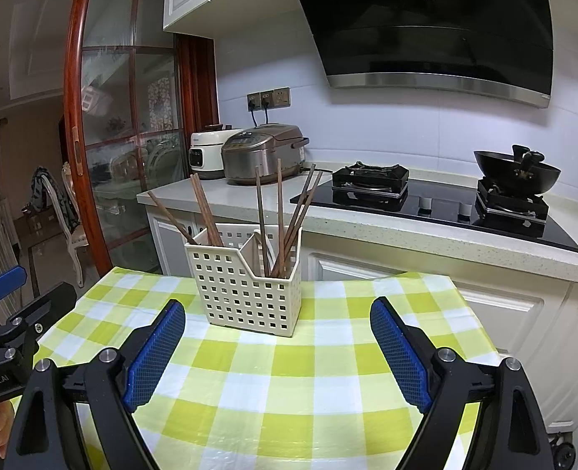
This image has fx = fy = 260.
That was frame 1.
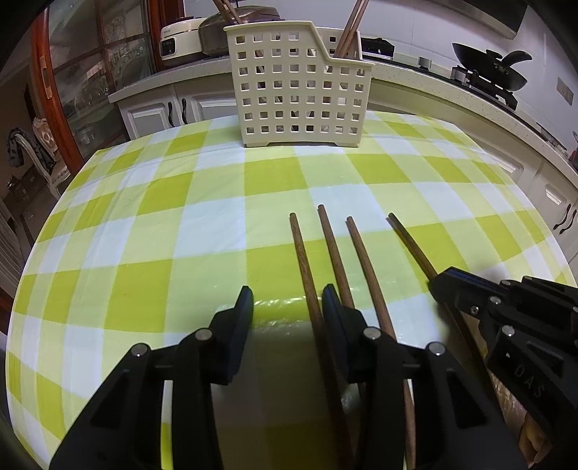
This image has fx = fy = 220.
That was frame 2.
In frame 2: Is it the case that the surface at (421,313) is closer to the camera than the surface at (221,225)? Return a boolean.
true
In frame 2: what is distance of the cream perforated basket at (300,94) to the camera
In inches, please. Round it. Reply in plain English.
Estimated at 8 inches.
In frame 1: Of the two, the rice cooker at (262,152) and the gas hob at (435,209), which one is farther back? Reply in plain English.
The rice cooker is further away.
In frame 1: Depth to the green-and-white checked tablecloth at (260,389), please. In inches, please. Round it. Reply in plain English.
It's about 11 inches away.
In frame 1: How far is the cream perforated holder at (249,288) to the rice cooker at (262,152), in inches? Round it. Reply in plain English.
My estimate is 25 inches.
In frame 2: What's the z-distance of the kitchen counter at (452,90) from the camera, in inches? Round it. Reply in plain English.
Estimated at 12 inches.
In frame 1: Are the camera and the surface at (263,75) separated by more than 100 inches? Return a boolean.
false
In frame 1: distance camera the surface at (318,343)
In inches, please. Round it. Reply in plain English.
Roughly 14 inches.
